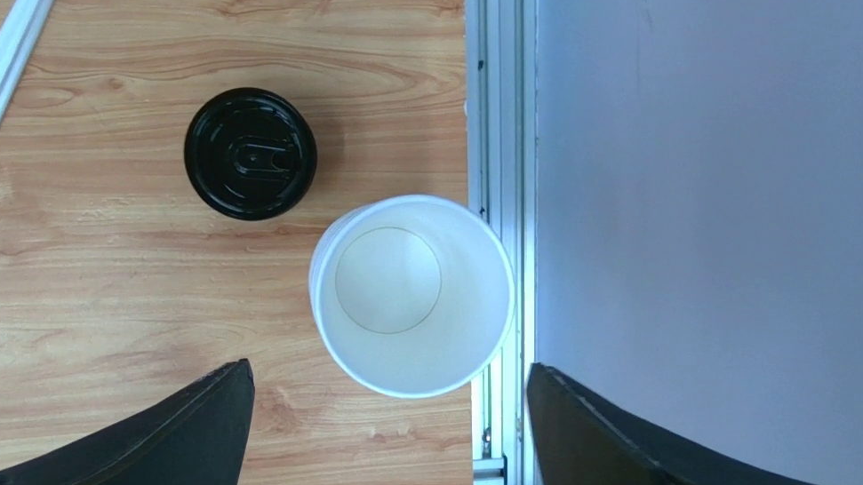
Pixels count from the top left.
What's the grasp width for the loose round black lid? about 9.1 cm
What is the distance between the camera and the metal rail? about 45.0 cm
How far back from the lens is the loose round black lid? about 40.9 cm
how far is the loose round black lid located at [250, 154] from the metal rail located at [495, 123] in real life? about 19.0 cm
